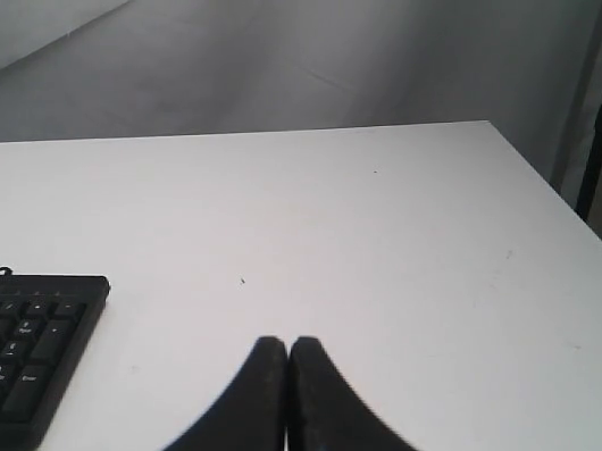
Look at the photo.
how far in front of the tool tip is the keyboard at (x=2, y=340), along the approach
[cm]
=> About 21.1 centimetres.
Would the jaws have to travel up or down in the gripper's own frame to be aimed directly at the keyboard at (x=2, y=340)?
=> Down.
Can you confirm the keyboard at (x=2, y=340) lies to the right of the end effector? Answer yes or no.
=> No.
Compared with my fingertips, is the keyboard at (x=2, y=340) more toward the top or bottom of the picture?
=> Top.
